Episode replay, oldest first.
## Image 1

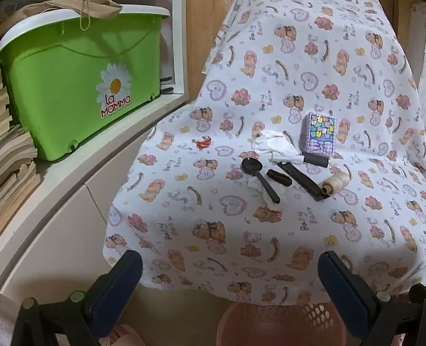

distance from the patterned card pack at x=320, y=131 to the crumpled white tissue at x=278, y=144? around 7.8 cm
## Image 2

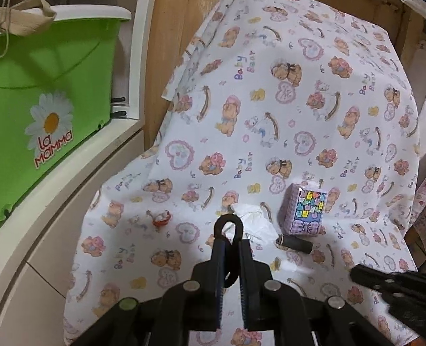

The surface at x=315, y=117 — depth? around 23.9 cm
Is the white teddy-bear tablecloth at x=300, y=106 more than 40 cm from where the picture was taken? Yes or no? no
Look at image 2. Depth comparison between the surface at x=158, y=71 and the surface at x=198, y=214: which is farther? the surface at x=158, y=71
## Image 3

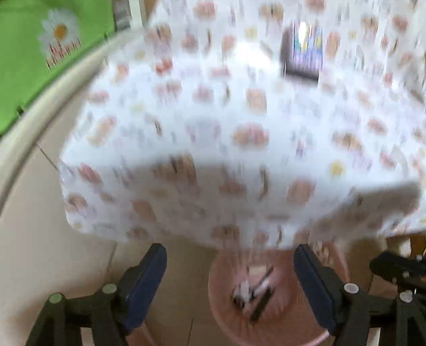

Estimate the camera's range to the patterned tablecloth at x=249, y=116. around 19.6 cm
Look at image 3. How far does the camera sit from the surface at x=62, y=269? around 29.4 cm
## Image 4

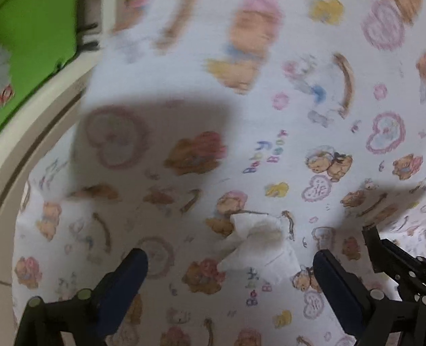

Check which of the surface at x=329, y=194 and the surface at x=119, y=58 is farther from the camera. the surface at x=329, y=194
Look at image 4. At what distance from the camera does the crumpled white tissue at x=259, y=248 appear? around 15.6 cm
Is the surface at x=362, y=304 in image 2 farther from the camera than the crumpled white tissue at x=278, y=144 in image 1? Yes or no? no
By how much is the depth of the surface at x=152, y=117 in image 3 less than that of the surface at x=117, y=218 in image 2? 6.4 cm
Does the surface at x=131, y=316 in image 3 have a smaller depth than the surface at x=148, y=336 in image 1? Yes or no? yes
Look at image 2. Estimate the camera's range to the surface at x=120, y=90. around 45.1 cm
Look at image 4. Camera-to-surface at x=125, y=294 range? around 7.8 cm
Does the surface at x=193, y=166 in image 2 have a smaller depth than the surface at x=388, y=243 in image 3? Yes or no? yes
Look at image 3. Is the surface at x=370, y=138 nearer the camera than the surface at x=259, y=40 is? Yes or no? yes
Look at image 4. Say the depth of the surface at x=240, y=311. around 13.9 cm
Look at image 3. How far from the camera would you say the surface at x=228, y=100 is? around 21.4 cm
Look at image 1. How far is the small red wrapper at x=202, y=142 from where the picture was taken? around 35.8 cm
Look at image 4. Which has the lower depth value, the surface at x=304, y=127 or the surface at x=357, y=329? the surface at x=357, y=329
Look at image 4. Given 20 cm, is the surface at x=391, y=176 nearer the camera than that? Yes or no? yes
